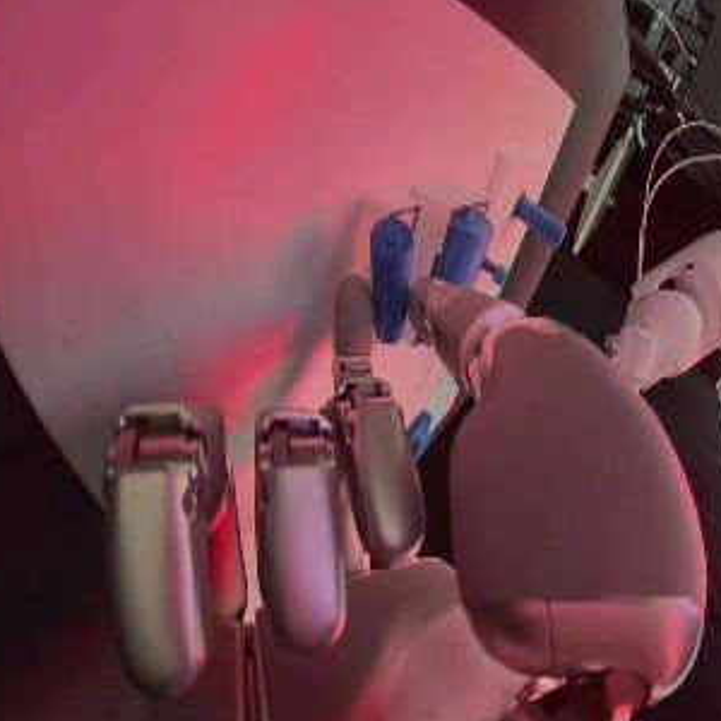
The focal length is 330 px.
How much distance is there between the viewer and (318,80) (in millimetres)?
80

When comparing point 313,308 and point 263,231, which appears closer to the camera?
point 263,231

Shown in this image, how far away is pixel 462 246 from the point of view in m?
0.139

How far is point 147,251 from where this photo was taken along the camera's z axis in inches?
2.74

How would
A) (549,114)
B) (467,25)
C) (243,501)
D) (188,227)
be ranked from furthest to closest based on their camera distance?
1. (549,114)
2. (243,501)
3. (467,25)
4. (188,227)

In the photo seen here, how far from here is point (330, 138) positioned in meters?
0.093

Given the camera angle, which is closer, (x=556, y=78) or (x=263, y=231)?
(x=263, y=231)

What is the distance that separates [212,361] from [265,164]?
0.051 metres

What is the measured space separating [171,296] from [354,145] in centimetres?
6.8

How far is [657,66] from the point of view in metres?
0.355

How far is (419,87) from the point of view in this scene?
106 mm

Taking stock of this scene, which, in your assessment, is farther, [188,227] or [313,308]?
[313,308]

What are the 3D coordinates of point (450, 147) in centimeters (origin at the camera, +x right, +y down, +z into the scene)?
(4.1, -8.3, 14.0)

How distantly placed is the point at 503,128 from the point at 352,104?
0.410ft

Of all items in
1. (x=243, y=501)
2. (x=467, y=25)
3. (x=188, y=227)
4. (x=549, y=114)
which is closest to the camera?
(x=188, y=227)

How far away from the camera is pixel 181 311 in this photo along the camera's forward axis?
0.085 m

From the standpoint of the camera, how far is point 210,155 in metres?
0.070

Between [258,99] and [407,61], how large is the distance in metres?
0.058

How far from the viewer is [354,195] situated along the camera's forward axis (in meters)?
0.114

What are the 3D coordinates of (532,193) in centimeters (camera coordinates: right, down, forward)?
(15.7, -13.0, 26.1)

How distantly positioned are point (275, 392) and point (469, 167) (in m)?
0.138

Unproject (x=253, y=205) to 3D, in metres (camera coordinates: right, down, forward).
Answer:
(-0.031, -0.035, 0.087)
